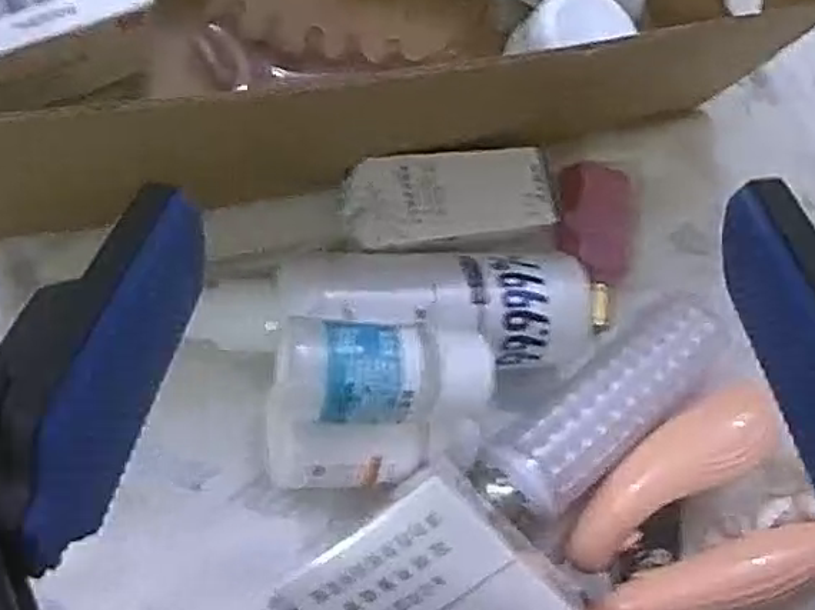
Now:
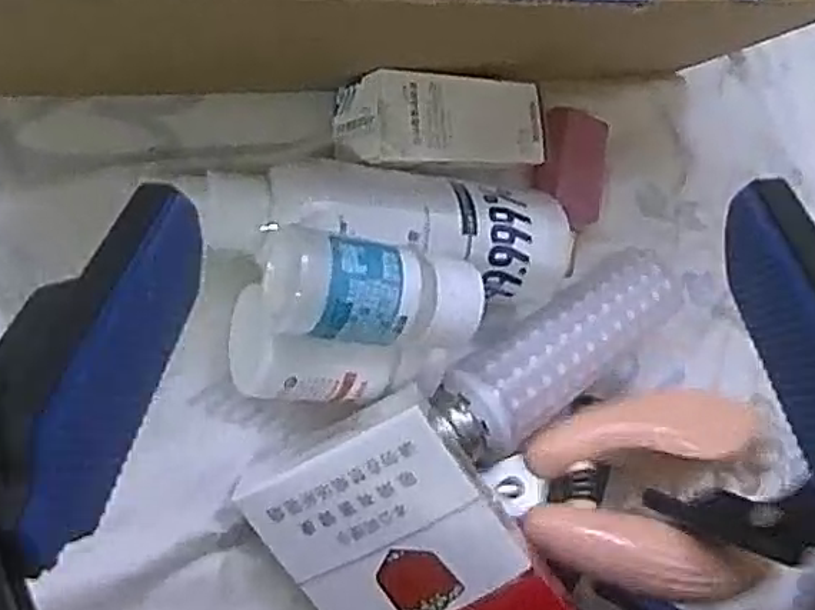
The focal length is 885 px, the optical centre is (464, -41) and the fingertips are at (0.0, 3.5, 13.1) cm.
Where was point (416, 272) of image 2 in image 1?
[417, 346]
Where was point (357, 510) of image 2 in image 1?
[396, 584]
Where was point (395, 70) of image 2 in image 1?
[383, 156]
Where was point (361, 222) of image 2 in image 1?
[366, 306]
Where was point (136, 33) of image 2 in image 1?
[114, 156]
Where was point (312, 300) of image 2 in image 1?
[313, 386]
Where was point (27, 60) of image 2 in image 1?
[20, 195]
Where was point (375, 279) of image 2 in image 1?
[374, 357]
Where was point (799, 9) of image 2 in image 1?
[794, 15]
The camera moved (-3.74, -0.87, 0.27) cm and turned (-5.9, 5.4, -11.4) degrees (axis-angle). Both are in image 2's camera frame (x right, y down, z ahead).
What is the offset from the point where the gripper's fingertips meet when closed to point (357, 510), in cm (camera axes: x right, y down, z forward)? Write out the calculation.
In image 1: (396, 584)
Lens distortion: too large to triangulate
Depth ~ 19.5 cm
Right of the camera ~ -2.7 cm
Down from the camera ~ 14.2 cm
Offset = (right, down, depth) - fingertips = (-2.7, 14.2, 19.5) - (0.0, 3.5, 13.1) = (-2.7, 10.7, 6.4) cm
Between the fingers? no
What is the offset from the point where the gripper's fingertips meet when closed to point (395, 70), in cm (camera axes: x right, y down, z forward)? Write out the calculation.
In image 1: (383, 156)
Lens distortion: small
Without the rotation = (383, 156) rotated by (5.9, -5.4, 11.4) degrees = (272, 37)
Shift in x = 272 - 395 = -123 px
Pixels from centre = 272 - 464 = -192 px
Depth = (focal length * move right - pixels from centre * move ahead) / shift = (885 * (-3.74) - (-192) * 0.27) / (-123) = (-3309.9 - (-51.84)) / (-123) = -3258.06 / (-123) = 26.5 cm
Right of the camera = (x - centre x) * depth / focal length = (395 - 464) * 26.5 / 885 = -2.1 cm
Down from the camera = (y - centre y) * depth / focal length = (70 - (-41)) * 26.5 / 885 = 3.3 cm
Offset = (right, down, depth) - fingertips = (-2.1, 3.3, 26.5) - (0.0, 3.5, 13.1) = (-2.1, -0.2, 13.4) cm
Between the fingers? no
